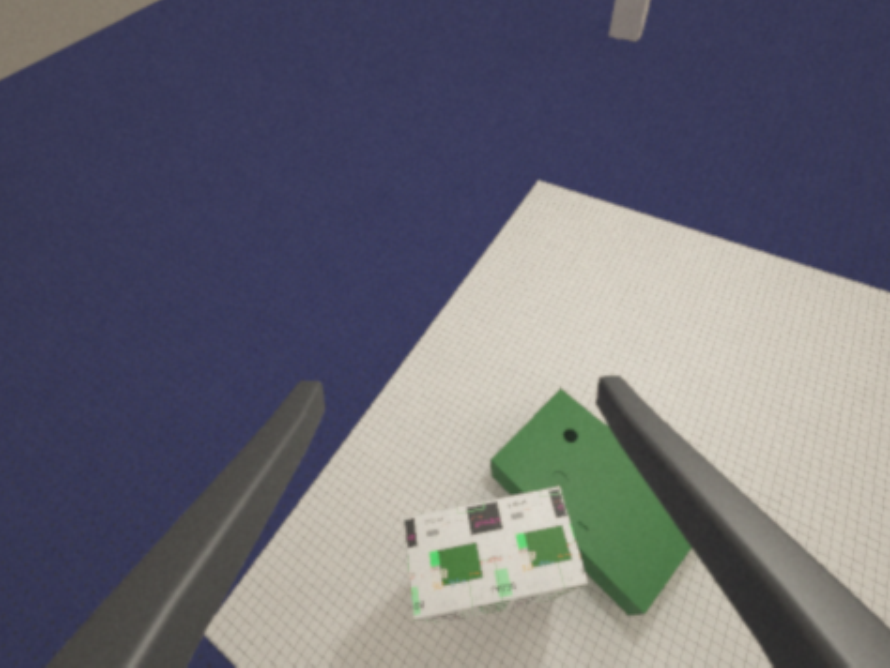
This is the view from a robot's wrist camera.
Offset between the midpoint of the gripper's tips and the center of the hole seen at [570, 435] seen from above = 17.3 cm
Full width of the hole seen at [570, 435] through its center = 1.8 cm
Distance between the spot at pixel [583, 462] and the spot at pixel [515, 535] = 22.1 cm
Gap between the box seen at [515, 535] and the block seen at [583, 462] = 1.1 cm
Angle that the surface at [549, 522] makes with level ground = 0 degrees
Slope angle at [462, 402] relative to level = 0 degrees
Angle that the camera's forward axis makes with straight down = 32 degrees
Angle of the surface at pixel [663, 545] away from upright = 90 degrees
